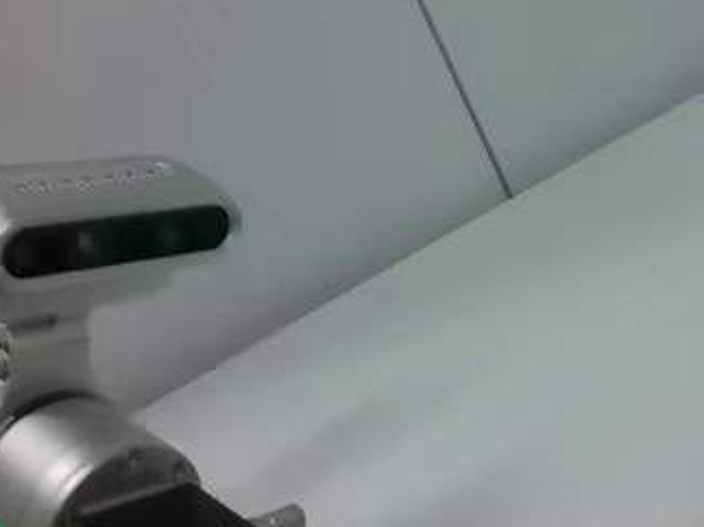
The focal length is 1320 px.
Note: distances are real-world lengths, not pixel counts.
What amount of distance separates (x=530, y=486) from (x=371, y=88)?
0.394 metres

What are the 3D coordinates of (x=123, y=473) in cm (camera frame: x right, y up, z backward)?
(-6.7, -6.2, -40.0)

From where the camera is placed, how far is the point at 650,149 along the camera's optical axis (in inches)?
32.73

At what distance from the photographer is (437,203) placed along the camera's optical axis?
890 mm

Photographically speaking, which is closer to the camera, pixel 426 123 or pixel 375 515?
pixel 375 515

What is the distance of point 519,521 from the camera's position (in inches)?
19.94

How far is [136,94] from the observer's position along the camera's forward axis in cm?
82.2

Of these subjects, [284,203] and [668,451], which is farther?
[284,203]

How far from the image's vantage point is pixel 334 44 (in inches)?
33.26

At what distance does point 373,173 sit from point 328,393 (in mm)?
202

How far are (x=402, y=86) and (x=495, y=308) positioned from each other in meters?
0.209

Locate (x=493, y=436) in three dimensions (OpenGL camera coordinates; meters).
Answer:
(0.062, -0.076, -0.579)

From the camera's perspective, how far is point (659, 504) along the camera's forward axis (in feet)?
1.547

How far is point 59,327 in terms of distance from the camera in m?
0.431

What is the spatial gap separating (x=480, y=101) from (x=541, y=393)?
330 millimetres

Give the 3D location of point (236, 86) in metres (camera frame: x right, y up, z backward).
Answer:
(-0.073, 0.112, -0.836)

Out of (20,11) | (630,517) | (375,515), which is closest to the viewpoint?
(630,517)

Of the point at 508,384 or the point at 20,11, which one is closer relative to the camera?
the point at 508,384

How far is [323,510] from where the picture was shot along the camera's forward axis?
595mm

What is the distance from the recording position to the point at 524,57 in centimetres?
87.8

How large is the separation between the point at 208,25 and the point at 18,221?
451 millimetres

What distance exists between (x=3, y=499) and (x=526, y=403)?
25.8cm

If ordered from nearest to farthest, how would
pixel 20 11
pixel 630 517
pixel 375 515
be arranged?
pixel 630 517 < pixel 375 515 < pixel 20 11
